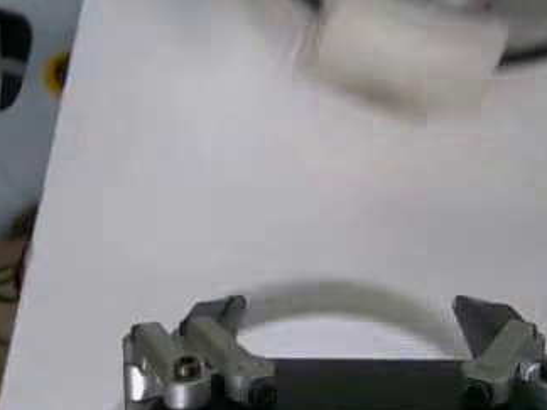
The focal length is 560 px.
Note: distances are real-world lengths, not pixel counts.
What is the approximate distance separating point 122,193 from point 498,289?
304mm

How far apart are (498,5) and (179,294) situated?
0.986 ft

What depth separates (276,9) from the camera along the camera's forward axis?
453 millimetres

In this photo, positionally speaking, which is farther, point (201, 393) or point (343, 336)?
point (343, 336)

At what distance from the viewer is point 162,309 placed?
1.407ft

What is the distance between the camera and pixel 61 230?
1.419ft

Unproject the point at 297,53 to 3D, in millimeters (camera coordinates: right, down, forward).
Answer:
(20, -123, 449)

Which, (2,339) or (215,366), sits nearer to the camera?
(215,366)

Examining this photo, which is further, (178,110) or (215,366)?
(178,110)

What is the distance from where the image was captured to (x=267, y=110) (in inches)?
17.52

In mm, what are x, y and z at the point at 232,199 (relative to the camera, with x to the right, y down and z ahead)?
(-31, -4, 438)

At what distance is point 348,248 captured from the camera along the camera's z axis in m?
0.44

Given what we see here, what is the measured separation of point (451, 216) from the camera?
1.445 ft

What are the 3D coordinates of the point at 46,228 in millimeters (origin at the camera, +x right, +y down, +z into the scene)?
(-167, 17, 433)

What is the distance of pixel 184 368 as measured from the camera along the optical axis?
0.16 metres

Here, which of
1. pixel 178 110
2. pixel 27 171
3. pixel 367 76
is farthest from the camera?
pixel 27 171

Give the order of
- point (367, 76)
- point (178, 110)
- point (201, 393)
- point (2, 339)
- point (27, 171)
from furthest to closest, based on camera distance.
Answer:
1. point (2, 339)
2. point (27, 171)
3. point (178, 110)
4. point (367, 76)
5. point (201, 393)

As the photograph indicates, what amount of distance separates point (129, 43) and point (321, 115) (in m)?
0.16

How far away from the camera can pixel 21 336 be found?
16.69 inches

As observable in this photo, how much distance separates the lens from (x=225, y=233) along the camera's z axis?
43.5cm

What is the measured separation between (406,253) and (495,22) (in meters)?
0.23

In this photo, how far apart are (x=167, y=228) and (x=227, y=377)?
11.26 inches

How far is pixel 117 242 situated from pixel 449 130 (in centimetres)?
27.6
